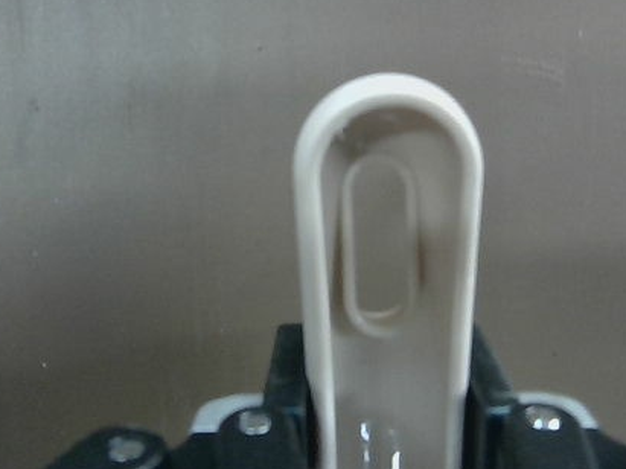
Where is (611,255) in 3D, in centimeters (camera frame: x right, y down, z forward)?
(9.1, 0.6, 21.5)

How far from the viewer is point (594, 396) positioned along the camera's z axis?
0.22 meters

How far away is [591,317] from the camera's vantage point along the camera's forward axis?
21.8cm

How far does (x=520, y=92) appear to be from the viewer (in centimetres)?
20.8

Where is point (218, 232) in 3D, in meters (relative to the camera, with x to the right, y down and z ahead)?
(-0.028, -0.001, 0.214)

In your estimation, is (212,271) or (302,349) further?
(212,271)

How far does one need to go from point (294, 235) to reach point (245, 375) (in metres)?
0.04

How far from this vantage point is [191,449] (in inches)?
4.50

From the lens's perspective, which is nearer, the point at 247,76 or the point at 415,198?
the point at 415,198

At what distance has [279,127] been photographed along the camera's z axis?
0.687 ft

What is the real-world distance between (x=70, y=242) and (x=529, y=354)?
142 mm

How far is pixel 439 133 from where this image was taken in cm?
14.5

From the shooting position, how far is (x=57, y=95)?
20.8 centimetres

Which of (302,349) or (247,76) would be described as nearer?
(302,349)

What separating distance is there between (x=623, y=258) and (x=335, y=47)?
10.8 centimetres

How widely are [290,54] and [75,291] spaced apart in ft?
0.31

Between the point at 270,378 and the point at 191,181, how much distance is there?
0.313 ft

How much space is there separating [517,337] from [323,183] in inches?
4.36

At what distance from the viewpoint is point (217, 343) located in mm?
219

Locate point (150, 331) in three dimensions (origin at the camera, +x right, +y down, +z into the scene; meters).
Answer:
(-0.049, 0.029, 0.218)

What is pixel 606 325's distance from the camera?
0.22 m
